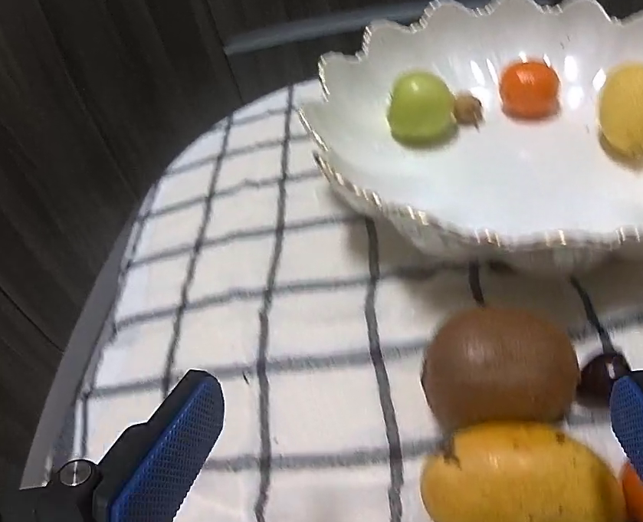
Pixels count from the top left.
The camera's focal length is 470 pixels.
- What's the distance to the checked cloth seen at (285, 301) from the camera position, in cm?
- Roughly 26.9 cm.
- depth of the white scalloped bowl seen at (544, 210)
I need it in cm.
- Roughly 25.2 cm.
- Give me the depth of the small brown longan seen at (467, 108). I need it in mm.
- Roughly 312 mm.
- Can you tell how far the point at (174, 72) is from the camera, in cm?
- Roughly 85.8 cm.
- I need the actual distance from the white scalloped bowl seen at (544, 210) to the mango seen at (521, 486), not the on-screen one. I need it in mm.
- Roughly 174 mm.
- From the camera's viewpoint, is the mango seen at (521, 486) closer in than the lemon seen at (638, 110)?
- Yes.
